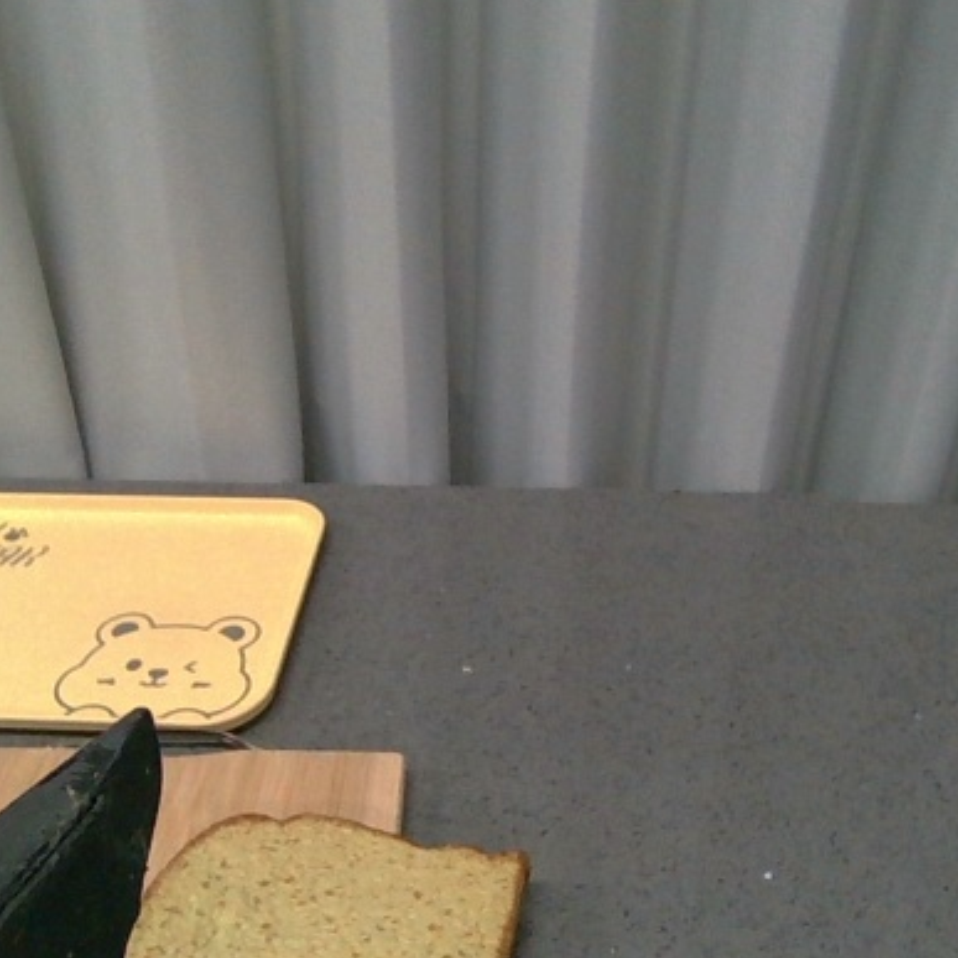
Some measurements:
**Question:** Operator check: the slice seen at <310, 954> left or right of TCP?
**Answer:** Easy: left.

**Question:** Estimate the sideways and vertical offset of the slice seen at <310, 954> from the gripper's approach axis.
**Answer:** Shift 6.5cm left and 25.1cm down.

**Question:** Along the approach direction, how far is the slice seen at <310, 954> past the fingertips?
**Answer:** It's 15.5cm.

